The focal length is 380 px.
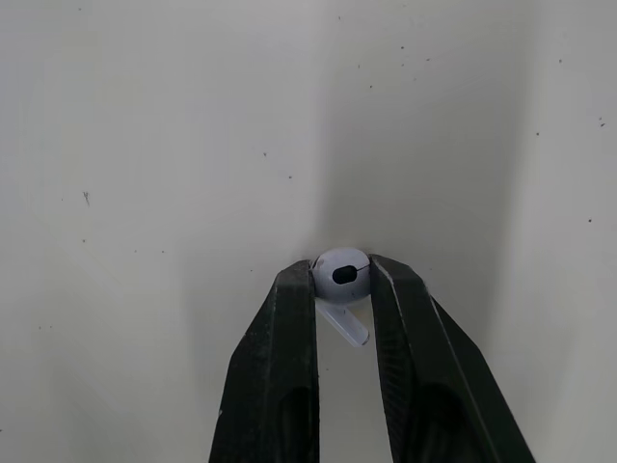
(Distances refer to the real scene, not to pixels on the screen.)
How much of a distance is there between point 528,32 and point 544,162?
1.26 inches

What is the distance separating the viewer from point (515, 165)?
0.097m

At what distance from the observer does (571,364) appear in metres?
0.113

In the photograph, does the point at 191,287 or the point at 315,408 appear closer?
the point at 315,408

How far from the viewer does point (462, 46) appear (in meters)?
0.089

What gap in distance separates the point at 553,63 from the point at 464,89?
22mm

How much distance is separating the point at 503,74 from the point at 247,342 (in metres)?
0.086

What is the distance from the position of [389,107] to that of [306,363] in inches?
2.53

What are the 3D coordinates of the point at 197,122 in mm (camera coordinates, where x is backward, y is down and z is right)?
(-94, -28, -28)

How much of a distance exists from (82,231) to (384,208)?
0.084 metres

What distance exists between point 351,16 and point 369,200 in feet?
0.145

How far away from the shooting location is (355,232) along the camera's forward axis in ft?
0.339

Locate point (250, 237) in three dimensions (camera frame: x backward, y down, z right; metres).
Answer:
(-0.103, 0.001, -0.016)

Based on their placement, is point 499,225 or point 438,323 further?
point 499,225

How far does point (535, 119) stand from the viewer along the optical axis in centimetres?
9.3

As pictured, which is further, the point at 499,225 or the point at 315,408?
the point at 499,225

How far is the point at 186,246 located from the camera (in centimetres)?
10.4

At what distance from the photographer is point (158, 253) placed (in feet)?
0.343

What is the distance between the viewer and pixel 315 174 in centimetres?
9.8

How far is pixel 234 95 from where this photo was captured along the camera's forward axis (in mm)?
92

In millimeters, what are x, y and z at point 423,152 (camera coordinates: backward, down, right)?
(-96, -20, 29)
